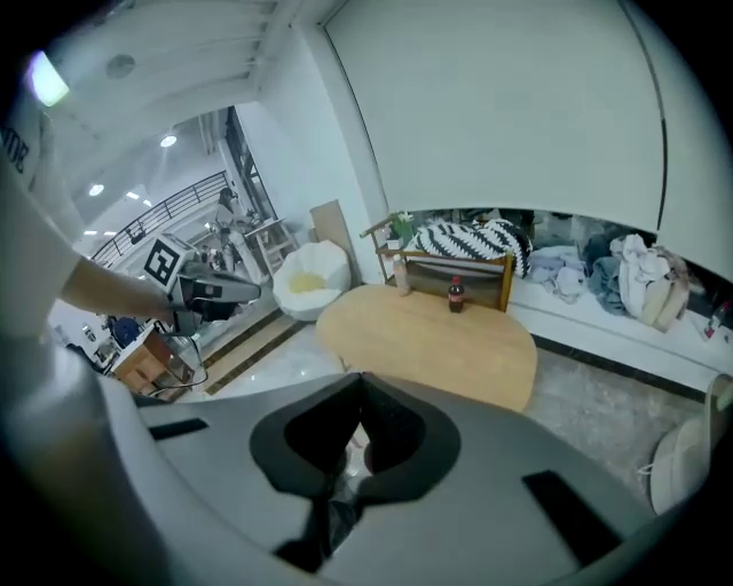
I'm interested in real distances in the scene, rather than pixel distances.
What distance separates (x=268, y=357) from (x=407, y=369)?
4.843ft

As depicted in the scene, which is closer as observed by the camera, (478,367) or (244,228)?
(478,367)

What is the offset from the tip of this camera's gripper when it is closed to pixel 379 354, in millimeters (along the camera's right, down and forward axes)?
(67, 192, 551)

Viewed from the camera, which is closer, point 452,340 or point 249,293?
point 249,293

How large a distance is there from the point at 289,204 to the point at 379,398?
2.879 m

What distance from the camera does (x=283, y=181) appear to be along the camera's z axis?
2078mm

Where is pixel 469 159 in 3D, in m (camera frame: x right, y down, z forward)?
(0.575, -0.728, 0.733)

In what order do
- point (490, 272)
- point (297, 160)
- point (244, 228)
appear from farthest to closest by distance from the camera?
point (244, 228), point (297, 160), point (490, 272)

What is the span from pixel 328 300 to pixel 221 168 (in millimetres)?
6823

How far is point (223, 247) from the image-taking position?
7.019 ft

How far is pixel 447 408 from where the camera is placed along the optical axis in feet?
0.211

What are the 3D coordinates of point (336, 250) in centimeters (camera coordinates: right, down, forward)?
(-29.5, -44.0, 178.7)

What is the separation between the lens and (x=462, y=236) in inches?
23.04

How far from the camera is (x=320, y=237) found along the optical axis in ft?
6.883

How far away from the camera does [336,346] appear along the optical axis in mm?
766

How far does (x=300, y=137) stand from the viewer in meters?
1.292

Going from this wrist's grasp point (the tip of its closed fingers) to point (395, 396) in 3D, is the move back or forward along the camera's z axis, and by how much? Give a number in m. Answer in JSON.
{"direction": "back", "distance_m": 0.025}

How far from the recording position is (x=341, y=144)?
1045 millimetres

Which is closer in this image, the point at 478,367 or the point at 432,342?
the point at 478,367

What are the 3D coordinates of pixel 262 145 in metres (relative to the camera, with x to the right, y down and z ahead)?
(-1.524, -2.200, 1.933)

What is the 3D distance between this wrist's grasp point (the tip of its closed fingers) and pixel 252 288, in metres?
0.251

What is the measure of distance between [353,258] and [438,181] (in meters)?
1.083

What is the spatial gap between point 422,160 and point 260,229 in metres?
1.949

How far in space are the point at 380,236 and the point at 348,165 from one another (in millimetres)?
611

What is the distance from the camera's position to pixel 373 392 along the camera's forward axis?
9.4 cm

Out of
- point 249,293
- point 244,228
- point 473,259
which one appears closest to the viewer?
point 249,293

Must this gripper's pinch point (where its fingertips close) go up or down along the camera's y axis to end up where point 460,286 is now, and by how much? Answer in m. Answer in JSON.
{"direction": "up", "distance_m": 0.074}
